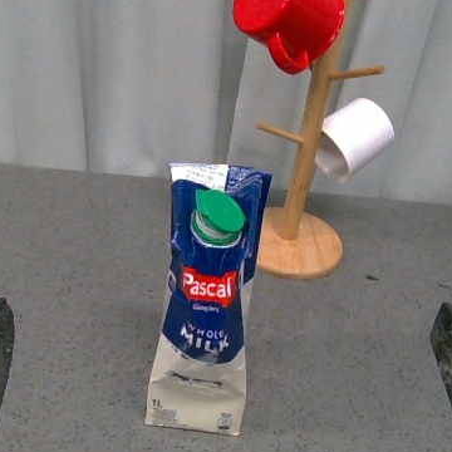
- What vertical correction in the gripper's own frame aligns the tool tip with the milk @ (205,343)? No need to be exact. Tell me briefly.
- Shift 6 inches down.
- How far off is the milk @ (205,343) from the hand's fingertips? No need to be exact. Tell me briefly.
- It's 8 inches.
